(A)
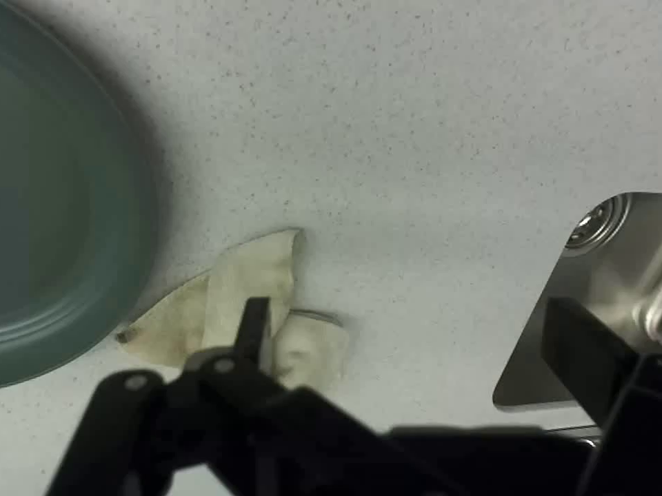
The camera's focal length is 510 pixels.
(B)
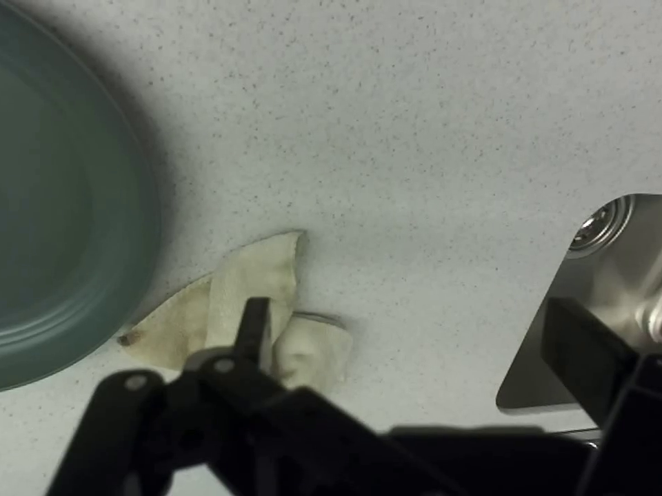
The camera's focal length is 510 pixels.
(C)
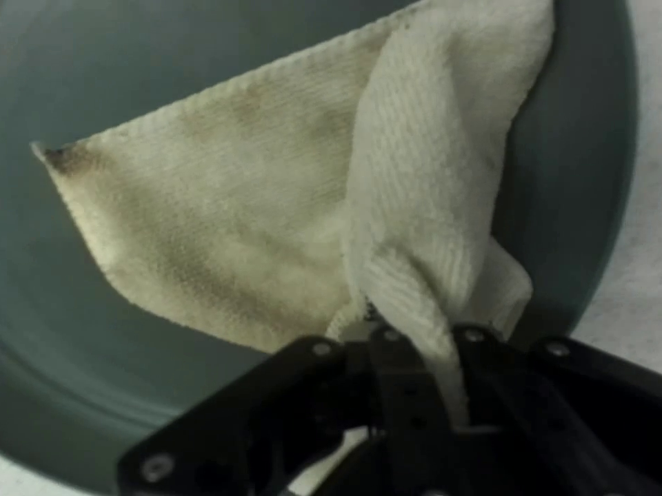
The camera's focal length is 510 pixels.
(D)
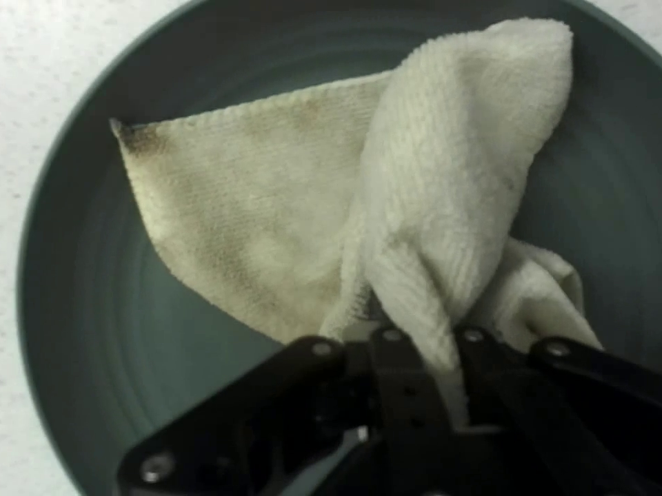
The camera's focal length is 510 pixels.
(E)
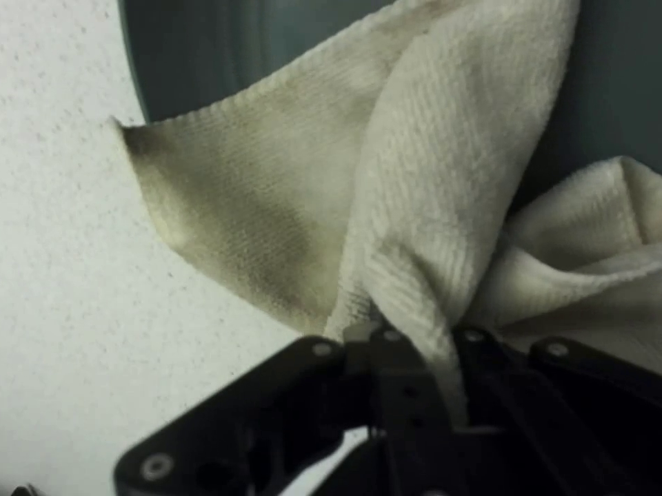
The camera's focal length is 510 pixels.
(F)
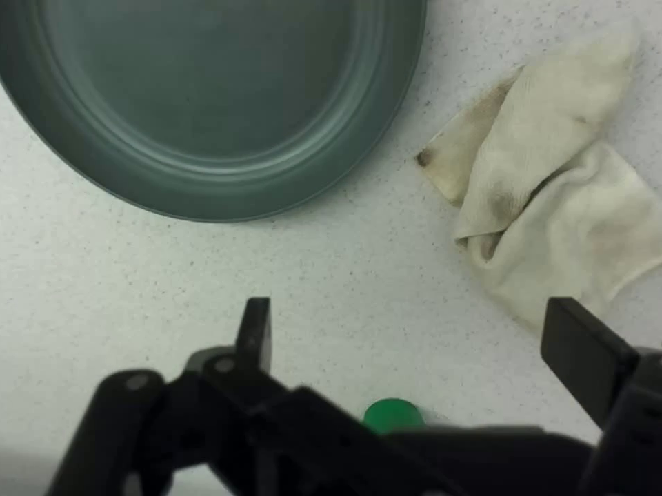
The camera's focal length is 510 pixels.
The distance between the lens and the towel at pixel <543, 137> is 33.3 centimetres.
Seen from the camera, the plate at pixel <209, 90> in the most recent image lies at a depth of 32.3 centimetres.
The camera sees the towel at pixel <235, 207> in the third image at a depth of 18.8 centimetres.
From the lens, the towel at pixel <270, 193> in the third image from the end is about 19.4 centimetres away.
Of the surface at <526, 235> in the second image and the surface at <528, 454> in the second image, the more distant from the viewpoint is the surface at <526, 235> in the second image.
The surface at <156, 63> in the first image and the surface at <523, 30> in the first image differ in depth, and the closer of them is the surface at <156, 63> in the first image.
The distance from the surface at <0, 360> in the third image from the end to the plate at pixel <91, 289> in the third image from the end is 6.6 centimetres.
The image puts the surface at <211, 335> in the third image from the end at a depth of 21.4 centimetres.
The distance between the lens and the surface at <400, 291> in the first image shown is 41.8 centimetres.
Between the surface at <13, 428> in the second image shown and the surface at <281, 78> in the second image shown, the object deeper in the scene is the surface at <13, 428> in the second image shown.
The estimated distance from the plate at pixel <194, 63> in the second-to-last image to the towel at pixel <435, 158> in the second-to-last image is 9.1 centimetres.
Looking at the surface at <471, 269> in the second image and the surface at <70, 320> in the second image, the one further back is the surface at <471, 269> in the second image.
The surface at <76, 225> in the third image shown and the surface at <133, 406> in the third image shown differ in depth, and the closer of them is the surface at <76, 225> in the third image shown.
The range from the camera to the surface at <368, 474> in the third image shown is 8.6 centimetres.
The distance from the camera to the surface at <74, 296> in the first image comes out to 32.3 centimetres.
